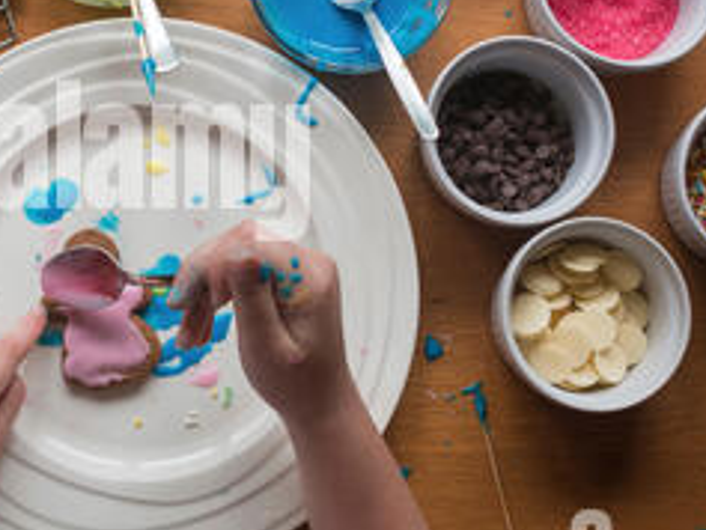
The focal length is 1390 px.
spatial distance the white ceramic bowl at (567, 96) to the spot at pixel (546, 209): 62 mm.
depth of the white ceramic bowl at (567, 96): 689 mm.
sensor-to-white ceramic plate at (156, 427) distance: 696 mm.
the spot at pixel (606, 305) distance to camera: 682 mm.
sensor-to-spot at pixel (242, 126) distance: 699 mm.
the spot at pixel (266, 287) distance to camera: 627 mm.
the spot at pixel (546, 209) depth: 666 mm.
